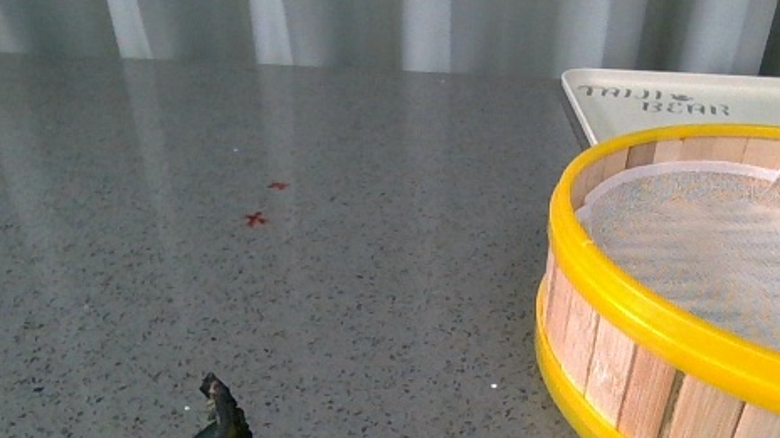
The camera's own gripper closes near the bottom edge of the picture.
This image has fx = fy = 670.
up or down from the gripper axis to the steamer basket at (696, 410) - Down.
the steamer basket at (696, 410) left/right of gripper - Right.
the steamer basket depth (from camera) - 19 centimeters.
